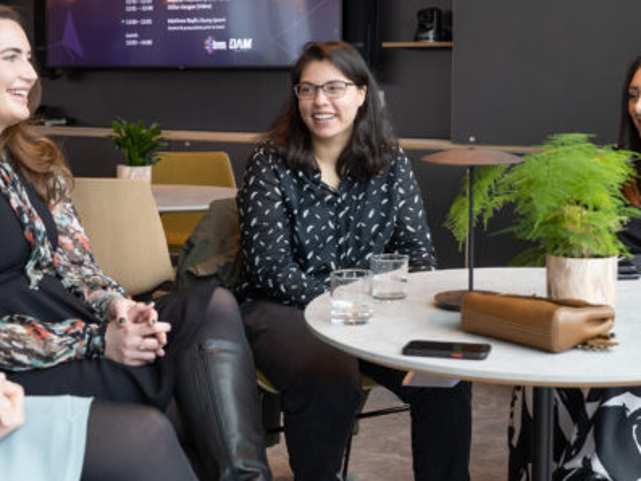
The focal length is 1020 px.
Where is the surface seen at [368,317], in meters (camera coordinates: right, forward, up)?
(0.10, 2.09, -0.15)

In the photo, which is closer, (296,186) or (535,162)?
(535,162)

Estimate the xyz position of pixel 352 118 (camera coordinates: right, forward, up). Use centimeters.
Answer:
(9, 278, 34)

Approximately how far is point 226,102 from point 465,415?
12.1ft

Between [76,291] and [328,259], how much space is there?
74 cm

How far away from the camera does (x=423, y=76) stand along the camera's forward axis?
17.2 ft

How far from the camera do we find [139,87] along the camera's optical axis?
6188 mm

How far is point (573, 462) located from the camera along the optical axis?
7.86 ft

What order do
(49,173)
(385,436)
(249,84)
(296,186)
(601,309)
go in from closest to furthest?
(601,309) < (49,173) < (296,186) < (385,436) < (249,84)

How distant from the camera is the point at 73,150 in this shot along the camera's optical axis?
6.43m

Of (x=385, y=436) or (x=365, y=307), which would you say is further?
(x=385, y=436)

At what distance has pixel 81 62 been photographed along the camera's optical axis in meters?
6.20

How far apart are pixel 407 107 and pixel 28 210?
3.35 meters

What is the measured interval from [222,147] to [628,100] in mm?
3201

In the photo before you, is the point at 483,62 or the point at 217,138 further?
the point at 217,138

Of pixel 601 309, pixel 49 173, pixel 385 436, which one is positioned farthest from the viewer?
pixel 385 436

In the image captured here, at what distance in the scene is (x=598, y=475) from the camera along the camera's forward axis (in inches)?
92.5

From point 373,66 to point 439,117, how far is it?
0.46 meters

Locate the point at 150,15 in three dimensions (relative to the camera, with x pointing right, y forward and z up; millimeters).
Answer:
(-972, 5892, 1305)

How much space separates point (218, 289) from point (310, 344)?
26 cm

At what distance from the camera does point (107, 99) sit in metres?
6.33

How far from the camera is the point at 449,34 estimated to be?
16.6 ft

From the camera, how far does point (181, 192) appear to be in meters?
4.04
